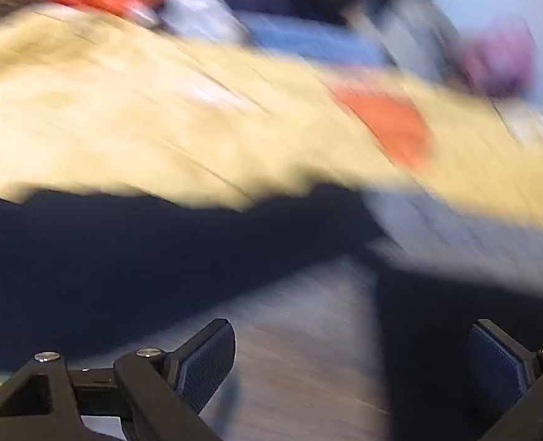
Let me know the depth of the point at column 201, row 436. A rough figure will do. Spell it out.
Three inches
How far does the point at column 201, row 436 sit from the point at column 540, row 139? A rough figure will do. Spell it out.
Nineteen inches
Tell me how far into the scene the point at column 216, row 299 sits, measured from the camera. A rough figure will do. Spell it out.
Eight inches
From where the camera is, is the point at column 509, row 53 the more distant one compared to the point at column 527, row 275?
Yes
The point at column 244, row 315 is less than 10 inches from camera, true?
Yes
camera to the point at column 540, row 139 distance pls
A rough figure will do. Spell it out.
Seventeen inches
